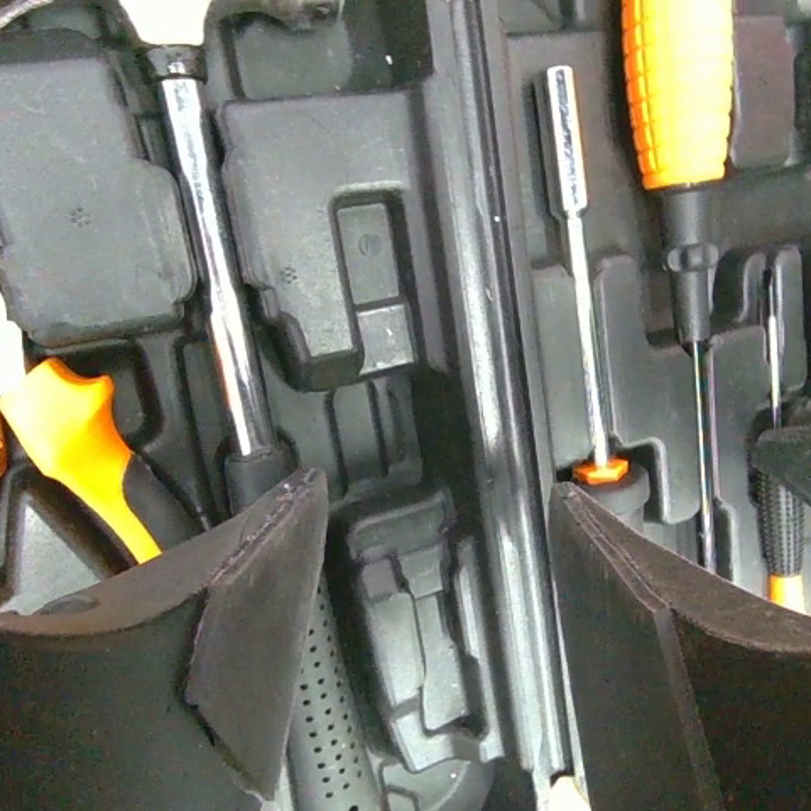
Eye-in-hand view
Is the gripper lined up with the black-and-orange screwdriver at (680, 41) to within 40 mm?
no
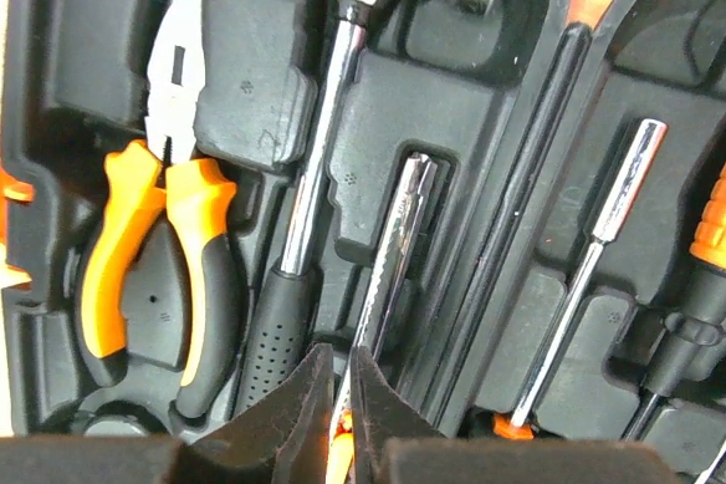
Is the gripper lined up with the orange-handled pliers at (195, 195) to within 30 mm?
no
